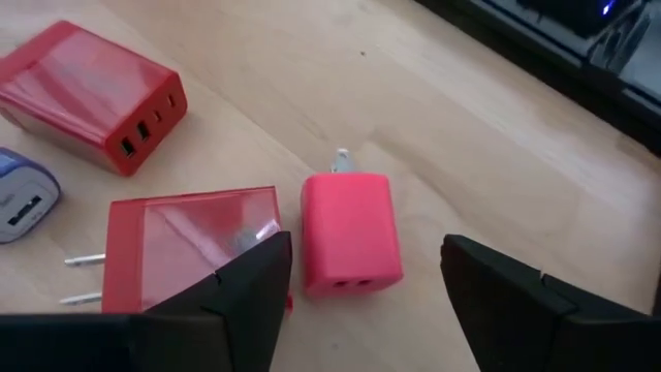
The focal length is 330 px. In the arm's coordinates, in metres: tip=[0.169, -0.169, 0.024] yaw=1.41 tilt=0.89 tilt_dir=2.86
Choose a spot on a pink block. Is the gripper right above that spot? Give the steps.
Pink block: pixel (347, 237)
Spot straight below the gripper: (364, 245)
Offset right in the picture: about -0.006 m
Offset up in the picture: about 0.002 m
Picture right, in the arm's axes = (cos(yaw), sin(yaw)) = (cos(1.41), sin(1.41)) = (0.160, 0.987)
Picture up, in the arm's axes = (-sin(yaw), cos(yaw)) = (-0.987, 0.160)
Move = offset right * picture right + offset up * picture up = -0.006 * (0.160, 0.987) + 0.002 * (-0.987, 0.160) = (-0.003, -0.006) m
Goal = tip + move = (0.169, -0.169) + (-0.003, -0.006) = (0.166, -0.175) m
Length of the move = sqrt((-0.003)^2 + (-0.006)^2) = 0.007 m
Lined up (within 0.02 m)? 0.007 < 0.02, so yes
